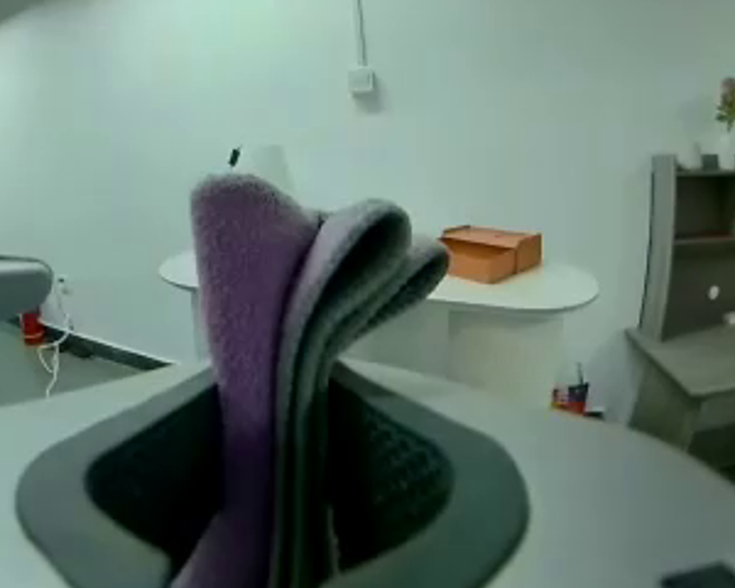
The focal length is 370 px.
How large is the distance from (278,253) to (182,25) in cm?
174.0

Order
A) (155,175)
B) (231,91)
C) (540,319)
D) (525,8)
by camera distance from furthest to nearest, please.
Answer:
1. (155,175)
2. (231,91)
3. (525,8)
4. (540,319)

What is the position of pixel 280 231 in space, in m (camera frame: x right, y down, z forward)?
(-0.022, -0.015, 0.091)

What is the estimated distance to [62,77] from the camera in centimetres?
132.9

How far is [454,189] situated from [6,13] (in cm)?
310.2

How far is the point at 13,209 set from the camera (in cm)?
168.3

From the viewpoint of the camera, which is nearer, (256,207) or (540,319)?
(256,207)

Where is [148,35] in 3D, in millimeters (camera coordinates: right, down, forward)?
(-986, -1156, 1202)

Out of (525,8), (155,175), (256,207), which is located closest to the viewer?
(256,207)

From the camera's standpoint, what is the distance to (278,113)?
1262 mm

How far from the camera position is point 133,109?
1.33 m

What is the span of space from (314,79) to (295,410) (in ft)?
4.52

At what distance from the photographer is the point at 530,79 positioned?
1.10 metres

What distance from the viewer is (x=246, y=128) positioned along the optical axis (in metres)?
1.30

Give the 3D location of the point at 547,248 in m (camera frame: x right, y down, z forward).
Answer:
(0.628, -0.131, 1.289)

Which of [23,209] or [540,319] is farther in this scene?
[23,209]

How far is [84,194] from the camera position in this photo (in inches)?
60.31

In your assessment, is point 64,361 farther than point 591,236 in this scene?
Yes

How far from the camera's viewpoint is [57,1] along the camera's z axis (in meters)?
1.18

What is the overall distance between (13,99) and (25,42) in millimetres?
393

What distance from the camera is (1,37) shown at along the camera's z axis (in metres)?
1.30

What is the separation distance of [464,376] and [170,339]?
1.40 m

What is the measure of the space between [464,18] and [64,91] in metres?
2.05
